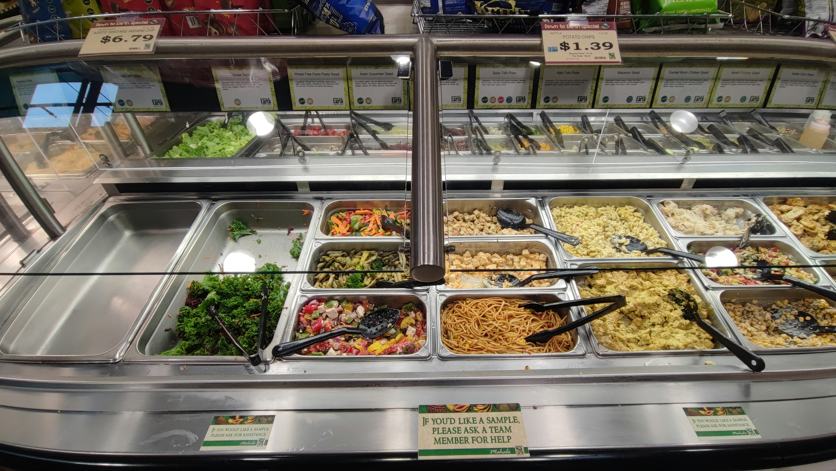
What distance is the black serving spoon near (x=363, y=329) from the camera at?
960 millimetres, roughly.
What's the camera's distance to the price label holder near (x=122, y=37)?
Depth: 849 millimetres.
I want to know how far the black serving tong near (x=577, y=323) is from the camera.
Somewhere near 897 millimetres.
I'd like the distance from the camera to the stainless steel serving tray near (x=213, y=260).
It's 1185 millimetres away.
